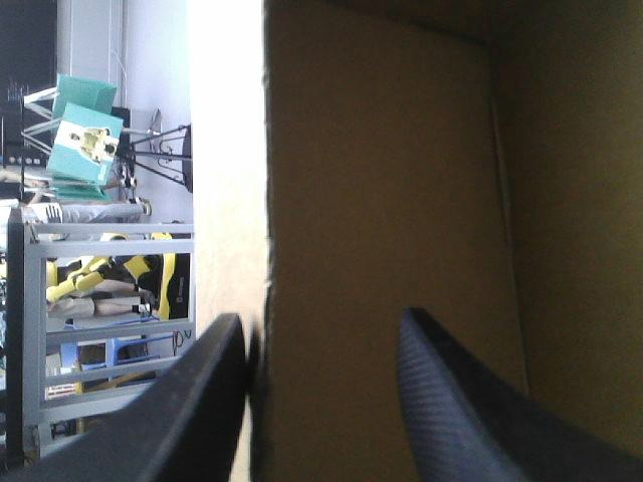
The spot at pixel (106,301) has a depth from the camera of 322.0 cm.
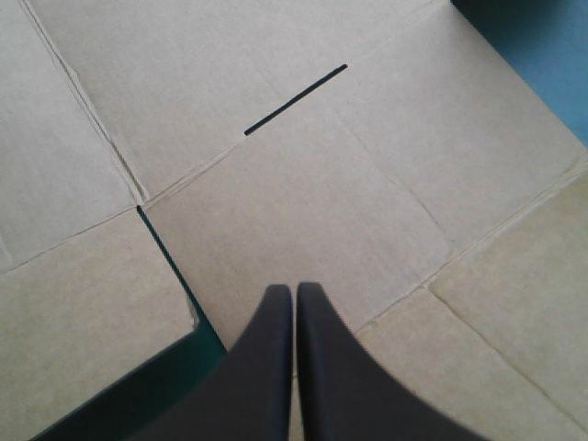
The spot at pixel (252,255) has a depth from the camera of 20.1 cm.
